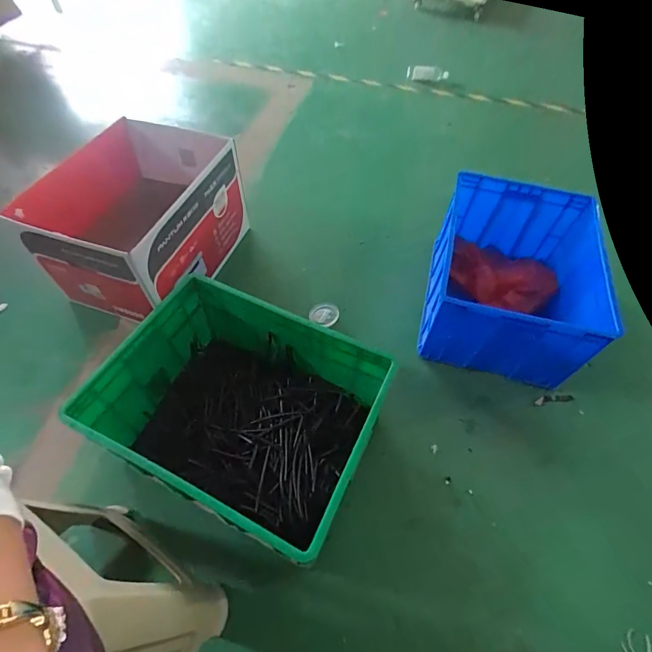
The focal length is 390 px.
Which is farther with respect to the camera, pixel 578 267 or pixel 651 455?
pixel 578 267

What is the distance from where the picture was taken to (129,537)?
73.3 cm

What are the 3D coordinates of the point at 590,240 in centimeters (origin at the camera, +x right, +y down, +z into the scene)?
(74.8, -24.2, 110.3)

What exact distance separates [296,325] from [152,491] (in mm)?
501

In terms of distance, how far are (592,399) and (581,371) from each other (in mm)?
78

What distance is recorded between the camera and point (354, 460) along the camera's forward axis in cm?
70.8

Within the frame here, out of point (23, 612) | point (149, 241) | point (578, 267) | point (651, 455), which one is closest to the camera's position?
point (23, 612)

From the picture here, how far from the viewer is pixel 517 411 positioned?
3.360 feet

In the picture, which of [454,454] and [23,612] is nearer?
[23,612]

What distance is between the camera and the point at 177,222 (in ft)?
3.197

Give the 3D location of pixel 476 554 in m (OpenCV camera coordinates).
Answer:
(0.329, 0.500, 0.850)

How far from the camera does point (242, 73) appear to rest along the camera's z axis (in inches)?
61.69

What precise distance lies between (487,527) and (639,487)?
43.5cm

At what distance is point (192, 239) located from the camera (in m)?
1.061

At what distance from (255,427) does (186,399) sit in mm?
197

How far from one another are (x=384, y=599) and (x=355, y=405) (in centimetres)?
39.9

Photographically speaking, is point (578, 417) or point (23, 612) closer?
point (23, 612)

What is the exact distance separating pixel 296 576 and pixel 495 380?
69.2cm

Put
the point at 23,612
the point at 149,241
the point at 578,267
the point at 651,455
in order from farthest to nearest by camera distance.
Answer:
the point at 578,267
the point at 651,455
the point at 149,241
the point at 23,612

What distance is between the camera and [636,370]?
40.10 inches

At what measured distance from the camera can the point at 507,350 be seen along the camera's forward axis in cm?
97.6

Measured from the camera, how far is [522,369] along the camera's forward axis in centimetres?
101.5

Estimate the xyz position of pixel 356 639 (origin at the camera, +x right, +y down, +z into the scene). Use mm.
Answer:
(57, 599, 744)
